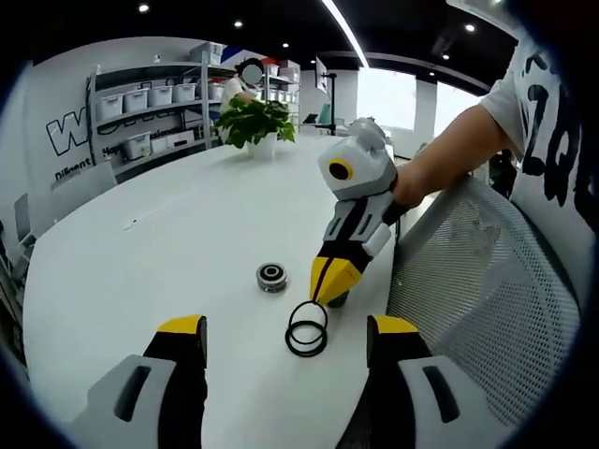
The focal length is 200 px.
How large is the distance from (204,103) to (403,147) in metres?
4.84

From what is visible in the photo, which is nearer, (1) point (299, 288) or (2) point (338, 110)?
(1) point (299, 288)

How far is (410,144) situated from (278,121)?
16.733 ft

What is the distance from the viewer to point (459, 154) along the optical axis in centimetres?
20.3

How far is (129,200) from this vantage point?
54.7 cm

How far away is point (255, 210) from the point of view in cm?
45.6

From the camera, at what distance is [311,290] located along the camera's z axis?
0.627 feet

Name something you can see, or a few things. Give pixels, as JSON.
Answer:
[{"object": "mesh chair", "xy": [487, 282]}]

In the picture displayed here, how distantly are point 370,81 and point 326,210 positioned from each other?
222.82 inches

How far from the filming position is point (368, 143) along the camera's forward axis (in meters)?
0.19

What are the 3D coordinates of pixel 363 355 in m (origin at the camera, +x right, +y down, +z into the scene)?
(0.074, 0.142, 0.179)

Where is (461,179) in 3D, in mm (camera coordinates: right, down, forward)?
(264, -79, 229)

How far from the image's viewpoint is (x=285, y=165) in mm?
791

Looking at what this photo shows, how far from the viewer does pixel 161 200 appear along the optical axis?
0.53 metres

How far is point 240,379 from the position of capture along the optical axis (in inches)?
6.11

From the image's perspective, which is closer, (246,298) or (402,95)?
(246,298)

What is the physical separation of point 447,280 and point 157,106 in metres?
2.44
